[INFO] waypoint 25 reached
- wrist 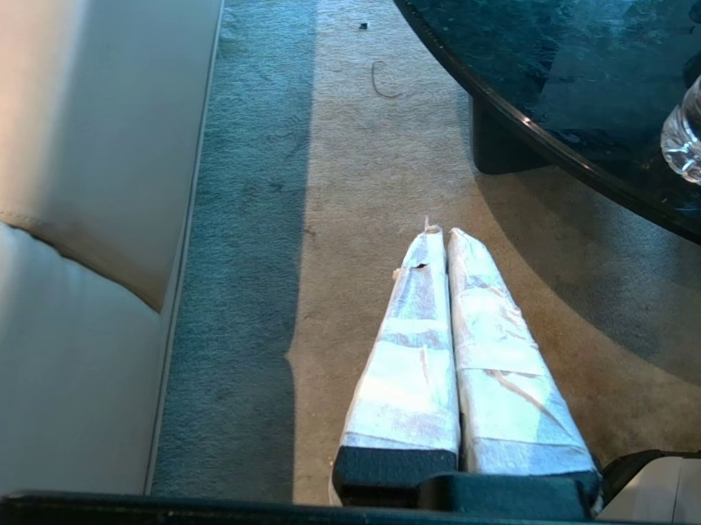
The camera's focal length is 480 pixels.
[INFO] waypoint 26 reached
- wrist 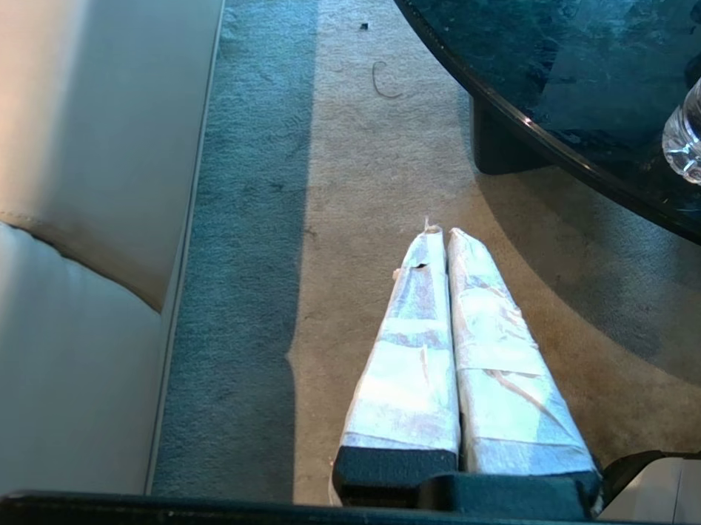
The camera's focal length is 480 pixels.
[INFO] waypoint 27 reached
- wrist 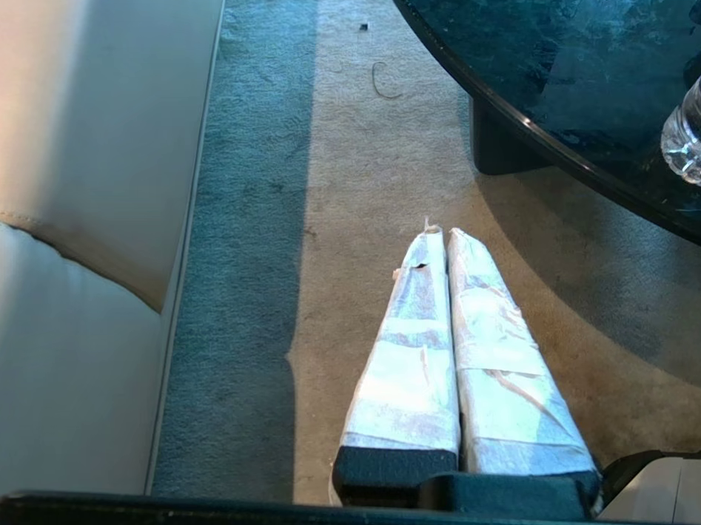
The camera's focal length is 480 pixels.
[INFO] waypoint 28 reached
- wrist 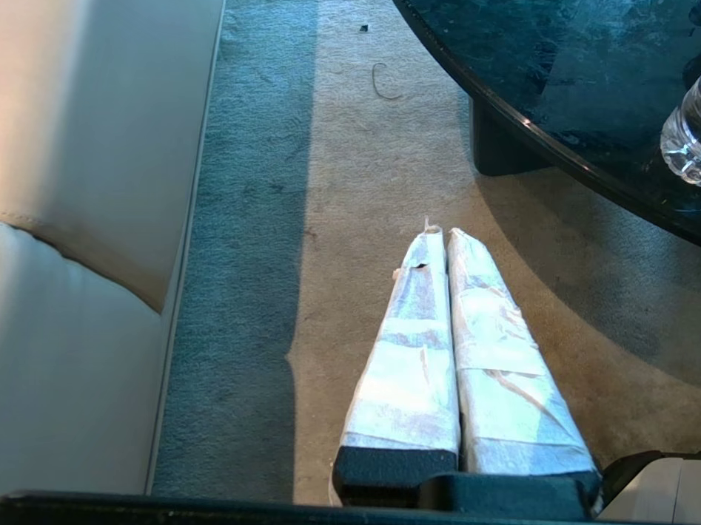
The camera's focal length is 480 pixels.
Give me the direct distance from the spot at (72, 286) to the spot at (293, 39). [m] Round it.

0.75 m

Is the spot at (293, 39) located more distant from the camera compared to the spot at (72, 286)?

yes

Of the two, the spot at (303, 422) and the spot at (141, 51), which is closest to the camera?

the spot at (141, 51)

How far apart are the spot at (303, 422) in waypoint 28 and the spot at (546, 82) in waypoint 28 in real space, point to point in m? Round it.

0.55 m

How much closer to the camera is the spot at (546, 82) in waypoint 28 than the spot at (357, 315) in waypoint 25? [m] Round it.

0.41 m

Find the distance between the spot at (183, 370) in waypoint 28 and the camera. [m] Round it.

0.75 m

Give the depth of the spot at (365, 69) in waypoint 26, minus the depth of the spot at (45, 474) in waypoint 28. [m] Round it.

0.56 m

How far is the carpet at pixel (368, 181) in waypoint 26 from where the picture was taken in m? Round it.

0.84 m

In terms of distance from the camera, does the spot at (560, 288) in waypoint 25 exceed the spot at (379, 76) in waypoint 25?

no

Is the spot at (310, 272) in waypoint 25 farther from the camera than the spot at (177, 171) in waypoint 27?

yes

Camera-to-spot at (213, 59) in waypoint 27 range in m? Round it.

0.76 m

